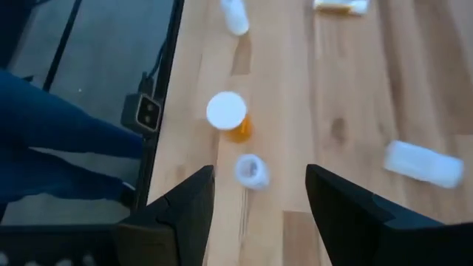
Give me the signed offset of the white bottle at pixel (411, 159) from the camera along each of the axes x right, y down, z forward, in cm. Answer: (17.4, 2.7, 24.2)
